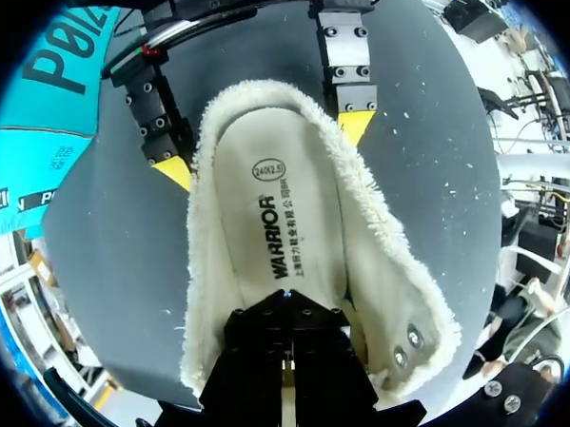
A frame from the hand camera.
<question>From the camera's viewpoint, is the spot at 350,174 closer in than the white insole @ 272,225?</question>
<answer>Yes.</answer>
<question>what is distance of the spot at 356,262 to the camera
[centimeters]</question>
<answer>The camera is 10.0 centimeters from the spot at 356,262.</answer>
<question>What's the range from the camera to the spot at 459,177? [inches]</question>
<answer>The camera is 4.9 inches from the spot at 459,177.</answer>
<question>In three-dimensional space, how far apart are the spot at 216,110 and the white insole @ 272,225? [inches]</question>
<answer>roughly 2.5 inches</answer>
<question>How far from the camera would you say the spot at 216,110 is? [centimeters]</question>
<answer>It's roughly 8.1 centimeters from the lens.</answer>
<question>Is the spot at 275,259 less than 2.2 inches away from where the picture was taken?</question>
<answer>No.</answer>
